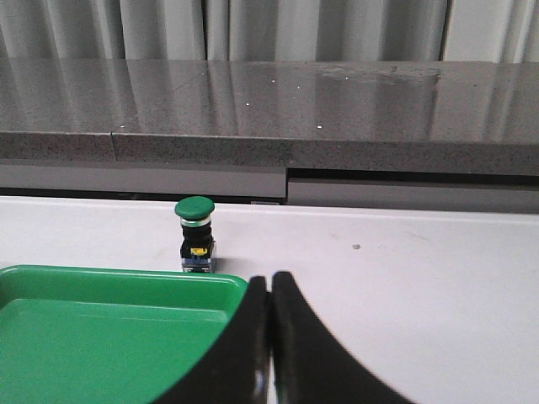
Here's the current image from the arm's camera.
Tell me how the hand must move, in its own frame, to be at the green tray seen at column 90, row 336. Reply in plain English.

You'd move 15.2 cm to the left, 16.5 cm down and 18.7 cm forward.

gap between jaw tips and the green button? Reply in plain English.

I'd put it at 29.0 cm.

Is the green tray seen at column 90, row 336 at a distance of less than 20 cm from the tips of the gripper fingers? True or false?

False

